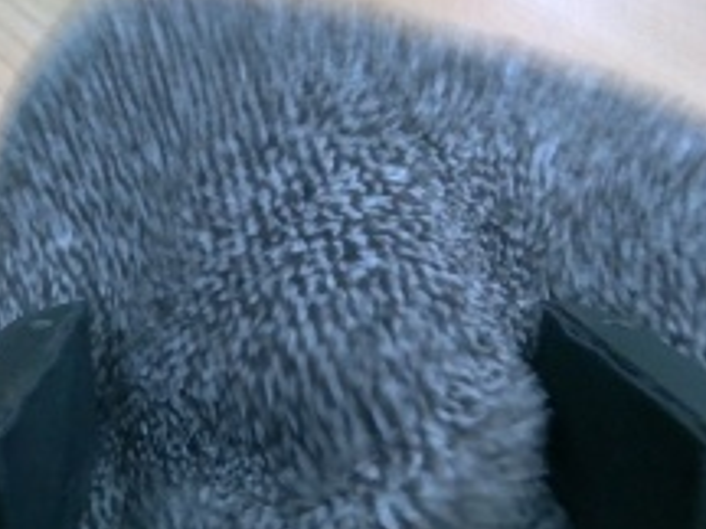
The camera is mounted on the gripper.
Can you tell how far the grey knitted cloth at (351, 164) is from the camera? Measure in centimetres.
About 9.9 cm.

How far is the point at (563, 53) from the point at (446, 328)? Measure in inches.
About 4.2 in.

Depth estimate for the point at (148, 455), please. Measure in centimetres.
About 8.2 cm.

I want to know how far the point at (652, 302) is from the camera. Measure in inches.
About 4.3 in.

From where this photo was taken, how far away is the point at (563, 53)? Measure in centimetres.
About 17.0 cm.

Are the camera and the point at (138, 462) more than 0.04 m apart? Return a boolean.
True

